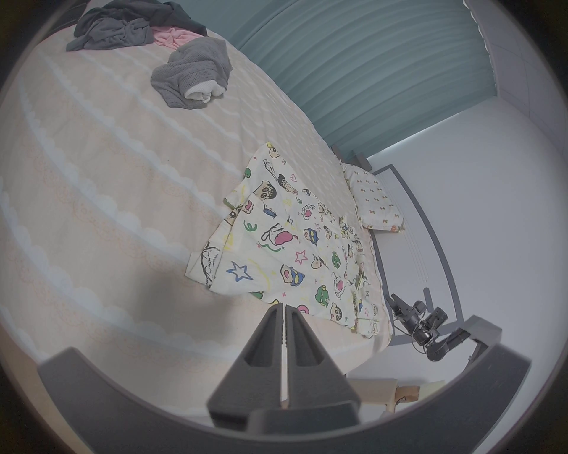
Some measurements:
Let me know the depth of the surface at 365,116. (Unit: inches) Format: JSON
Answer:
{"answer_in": 47.5}
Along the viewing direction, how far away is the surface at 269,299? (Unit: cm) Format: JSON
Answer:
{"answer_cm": 19.0}
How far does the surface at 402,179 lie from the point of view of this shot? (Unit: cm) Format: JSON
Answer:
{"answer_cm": 114.2}
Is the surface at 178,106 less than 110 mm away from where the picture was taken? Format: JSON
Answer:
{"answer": false}
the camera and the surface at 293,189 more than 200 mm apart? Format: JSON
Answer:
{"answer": true}
